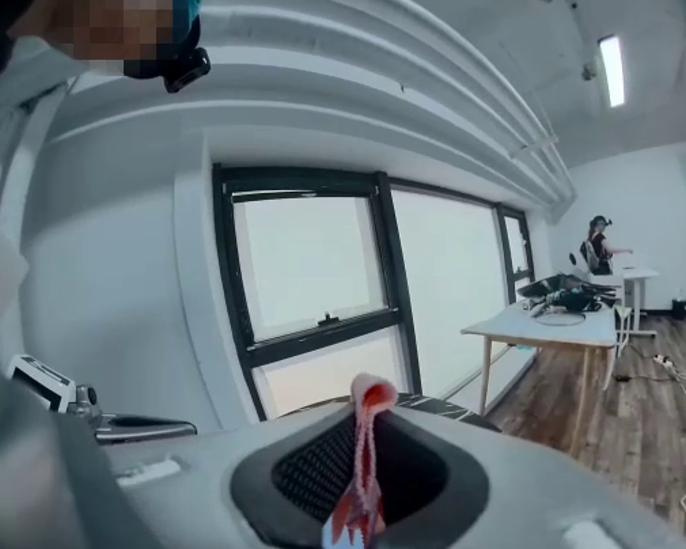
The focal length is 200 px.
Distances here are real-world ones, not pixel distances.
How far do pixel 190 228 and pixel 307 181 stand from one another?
2.135ft

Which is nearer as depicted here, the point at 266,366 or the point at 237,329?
the point at 237,329

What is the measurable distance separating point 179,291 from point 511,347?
2.913 m

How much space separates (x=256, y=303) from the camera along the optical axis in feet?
3.100

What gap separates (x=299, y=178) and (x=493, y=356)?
2372 millimetres

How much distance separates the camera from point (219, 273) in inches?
30.22

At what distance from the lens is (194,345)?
52.4 centimetres

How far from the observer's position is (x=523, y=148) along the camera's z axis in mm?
1176

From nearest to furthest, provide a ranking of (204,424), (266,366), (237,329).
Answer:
(204,424) < (237,329) < (266,366)

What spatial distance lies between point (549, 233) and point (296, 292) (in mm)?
3542

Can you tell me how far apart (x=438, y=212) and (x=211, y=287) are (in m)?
1.616

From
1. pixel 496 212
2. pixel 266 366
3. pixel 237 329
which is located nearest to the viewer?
pixel 237 329

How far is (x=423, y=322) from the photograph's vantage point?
1317 mm

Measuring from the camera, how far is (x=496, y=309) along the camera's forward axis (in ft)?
5.933

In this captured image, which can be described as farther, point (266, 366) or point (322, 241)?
point (322, 241)

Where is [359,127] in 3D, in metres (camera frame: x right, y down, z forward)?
(0.063, -0.713, 0.890)

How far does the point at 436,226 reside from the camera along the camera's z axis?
151.4 cm

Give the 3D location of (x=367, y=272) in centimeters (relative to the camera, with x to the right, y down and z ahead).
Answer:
(14.6, -1.3, 122.5)

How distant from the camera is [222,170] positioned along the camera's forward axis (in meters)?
0.873

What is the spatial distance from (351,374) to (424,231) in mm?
1117

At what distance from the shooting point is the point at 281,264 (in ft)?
3.343

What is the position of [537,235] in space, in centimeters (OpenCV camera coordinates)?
(283.6, -66.8, 226.0)

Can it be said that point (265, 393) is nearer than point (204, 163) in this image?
No
